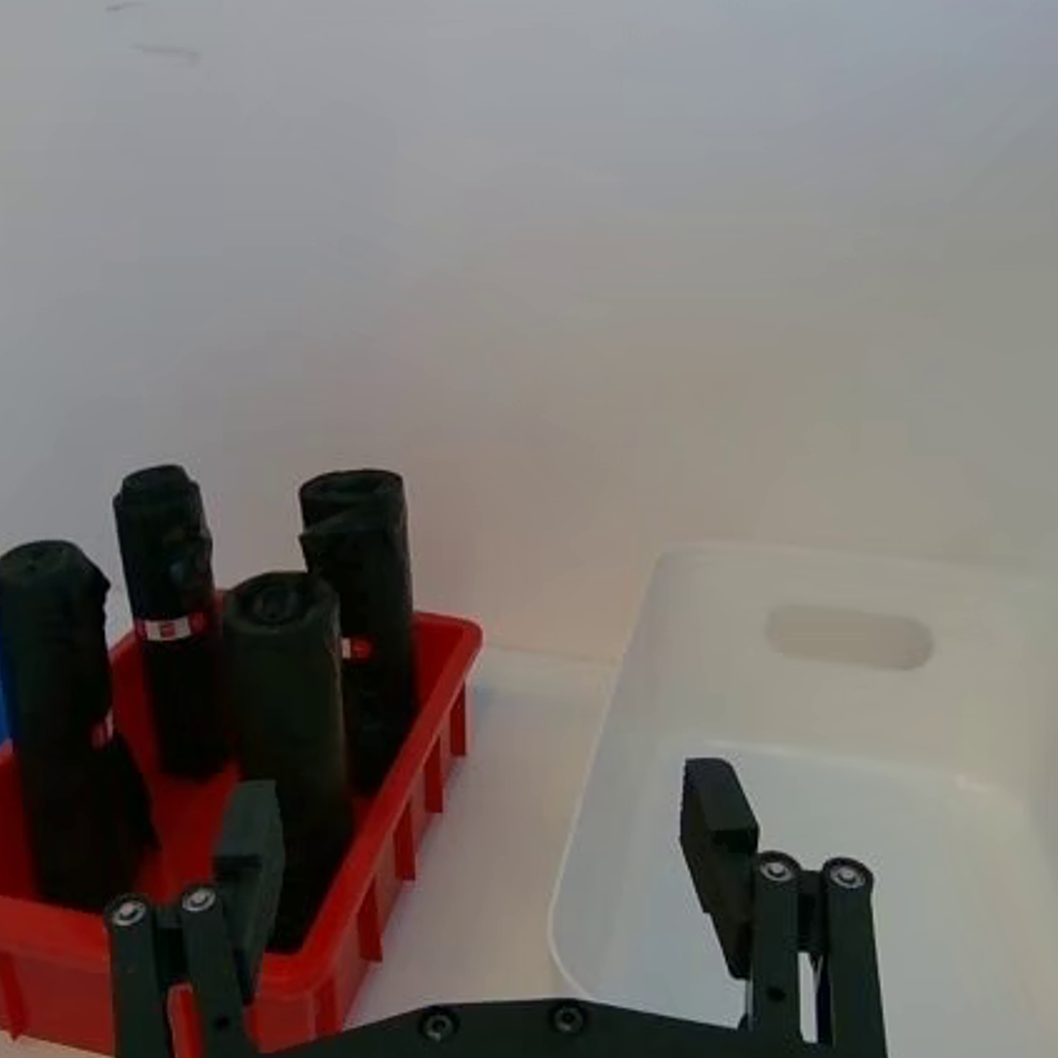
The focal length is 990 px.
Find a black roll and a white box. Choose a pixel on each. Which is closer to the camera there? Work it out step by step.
Black roll: pixel (88, 806), depth: about 39.4 cm
White box: pixel (949, 729), depth: about 48.0 cm
Compare the depths: 39.4 < 48.0
Closer to the camera: black roll
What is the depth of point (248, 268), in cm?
57.9
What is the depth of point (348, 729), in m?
0.467
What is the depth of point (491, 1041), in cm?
10.2
